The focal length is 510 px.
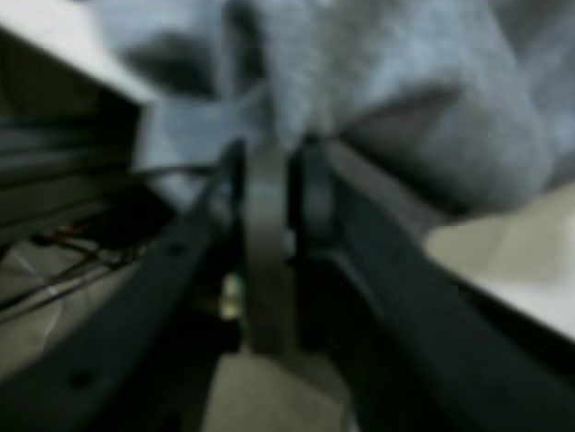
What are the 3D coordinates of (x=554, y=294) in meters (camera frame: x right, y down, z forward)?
(0.082, 0.024, 0.158)

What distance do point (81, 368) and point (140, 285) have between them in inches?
0.68

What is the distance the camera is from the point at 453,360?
6.2cm

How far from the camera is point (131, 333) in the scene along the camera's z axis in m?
0.07

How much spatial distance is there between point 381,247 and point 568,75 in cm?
10.7

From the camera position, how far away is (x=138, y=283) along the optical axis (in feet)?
0.25

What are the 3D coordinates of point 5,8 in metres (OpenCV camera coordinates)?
(-0.099, -0.072, 0.174)

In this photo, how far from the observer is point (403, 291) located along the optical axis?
73 millimetres

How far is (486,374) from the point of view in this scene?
0.06 m

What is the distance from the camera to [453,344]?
6.4 cm

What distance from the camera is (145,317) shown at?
6.9cm

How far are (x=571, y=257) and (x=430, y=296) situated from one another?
0.11 meters

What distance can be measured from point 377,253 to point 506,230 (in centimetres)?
9.8

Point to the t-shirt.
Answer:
(335, 38)

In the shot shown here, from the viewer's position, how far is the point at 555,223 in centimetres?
16.0
